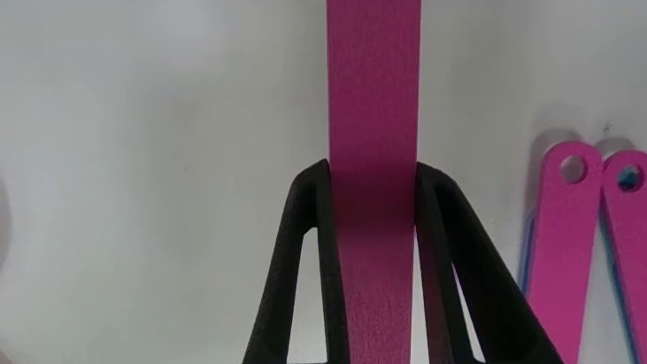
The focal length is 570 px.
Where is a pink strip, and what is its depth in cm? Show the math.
Pixel: (373, 70)
Endpoints: (329, 170), (415, 170)
Apparent span = 415 - 329 = 86 px
True span ≈ 1.8 cm
Distance = focal length × true span / apparent span = 570 × 1.8 / 86 = 11.9 cm
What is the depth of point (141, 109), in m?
0.185
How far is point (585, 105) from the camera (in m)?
0.193
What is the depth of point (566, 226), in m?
0.187
